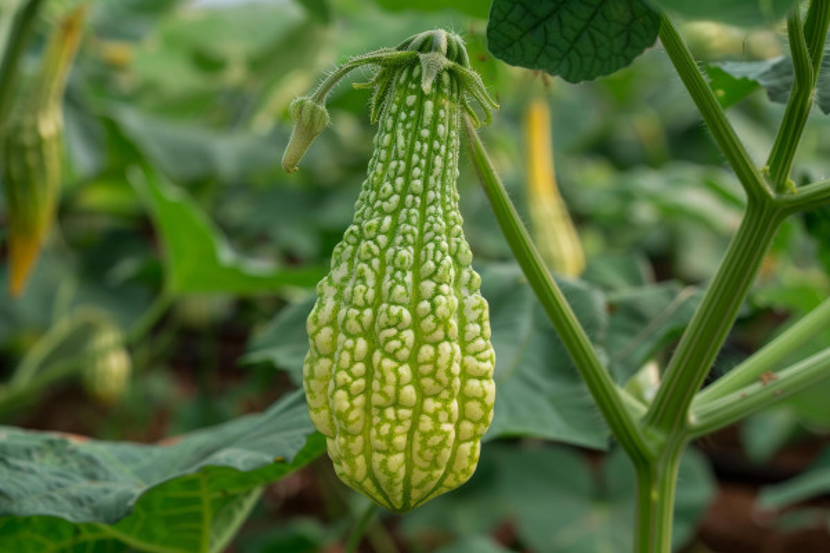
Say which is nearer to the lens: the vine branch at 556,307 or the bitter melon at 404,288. bitter melon
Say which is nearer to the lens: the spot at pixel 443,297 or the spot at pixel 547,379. spot at pixel 443,297
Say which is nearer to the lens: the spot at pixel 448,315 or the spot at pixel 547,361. spot at pixel 448,315
